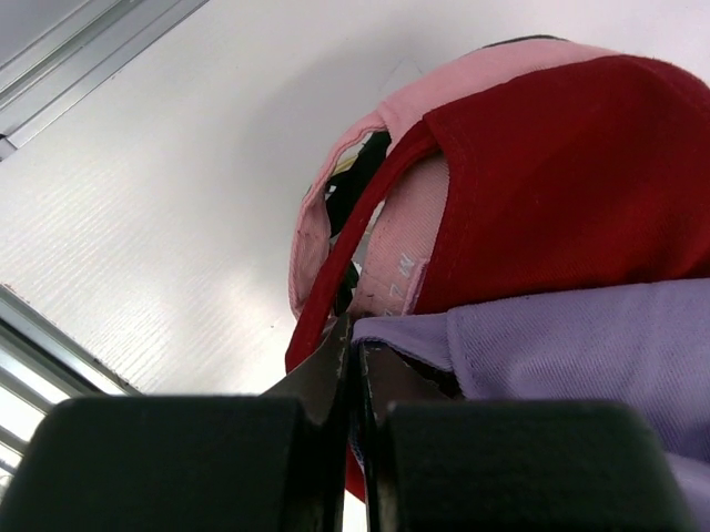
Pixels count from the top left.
**Question:** Check whether the distance from the camera to the point seen at (389, 290) exceeds 9 cm. Yes or no?
**Answer:** yes

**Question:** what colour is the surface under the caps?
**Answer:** white

**Question:** Could you estimate how far the red cap seen at (555, 188) is from the camera?
**Answer:** roughly 14.7 cm

**Question:** how far is the spot at (406, 48) from the point seen at (389, 290) in real life
**Answer:** roughly 25.0 cm

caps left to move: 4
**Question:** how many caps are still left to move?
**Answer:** 4 caps

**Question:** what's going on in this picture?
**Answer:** a dark two-fingered gripper is over some overlapping fabric caps in pink, red and purple on a white surface.

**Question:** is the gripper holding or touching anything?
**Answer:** its closed fingertips are right at the edge of the purple cap and look to be pinching or touching it.

